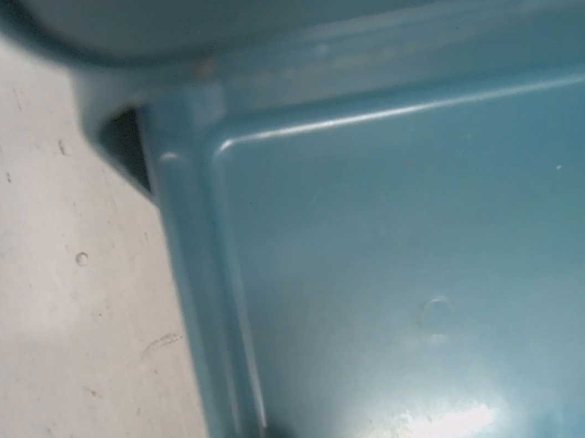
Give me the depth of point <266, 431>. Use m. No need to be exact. 0.10 m.
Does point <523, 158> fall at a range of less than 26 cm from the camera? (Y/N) Y.
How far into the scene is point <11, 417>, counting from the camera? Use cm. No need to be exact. 9 cm.
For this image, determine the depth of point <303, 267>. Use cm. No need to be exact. 10 cm.
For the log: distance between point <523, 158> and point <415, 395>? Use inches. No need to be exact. 3 in.
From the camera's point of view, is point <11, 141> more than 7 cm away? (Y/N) Y.
